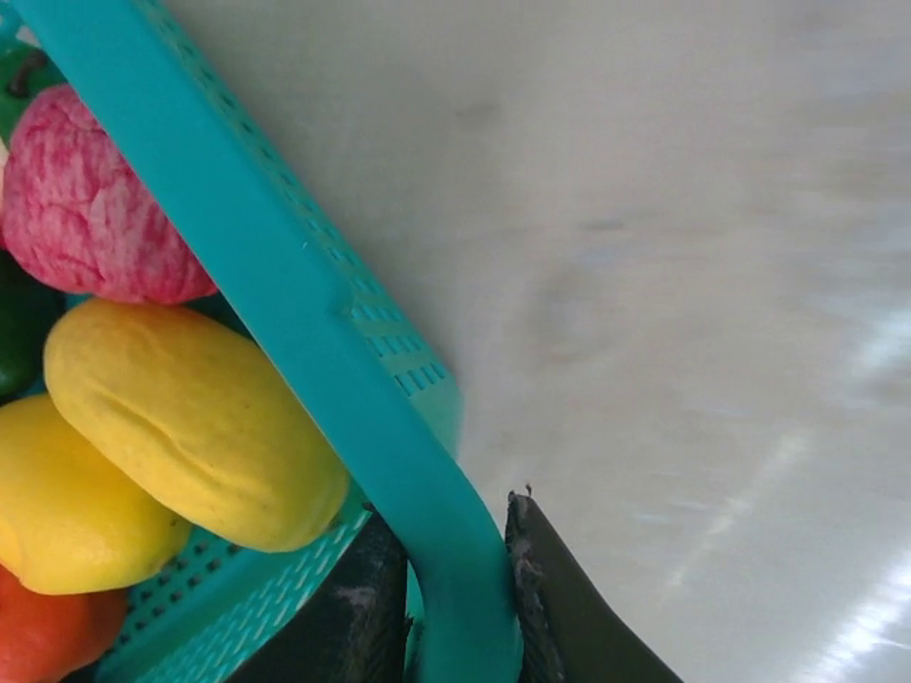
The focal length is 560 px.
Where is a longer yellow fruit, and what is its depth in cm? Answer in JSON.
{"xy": [172, 394], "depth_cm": 15.1}
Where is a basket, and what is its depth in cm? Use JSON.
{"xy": [372, 383], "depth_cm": 8.1}
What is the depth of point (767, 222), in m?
0.149
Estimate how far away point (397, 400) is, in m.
0.081
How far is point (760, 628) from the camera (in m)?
0.167
